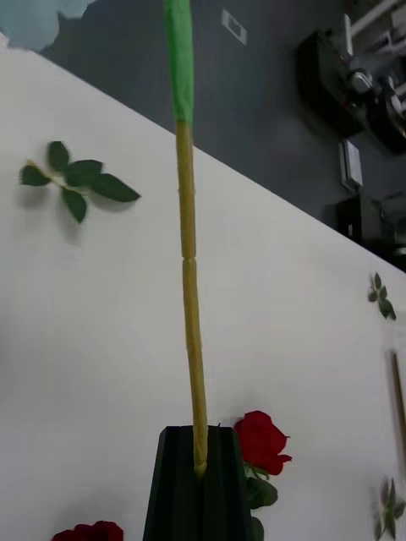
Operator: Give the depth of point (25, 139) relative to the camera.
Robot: ~37.5 cm
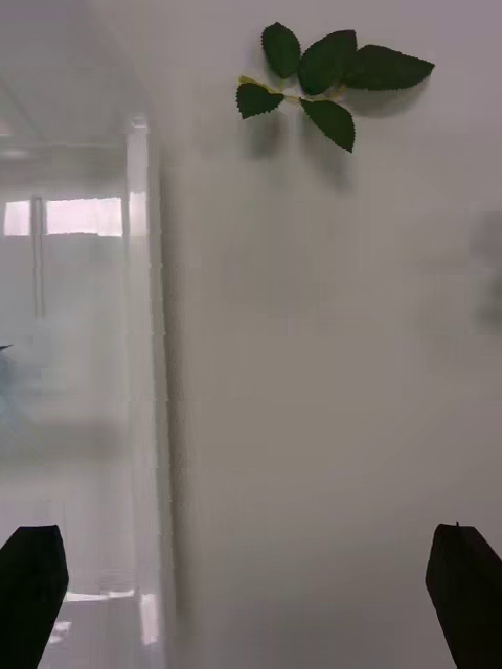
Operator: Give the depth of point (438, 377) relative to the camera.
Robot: ~28.0 cm
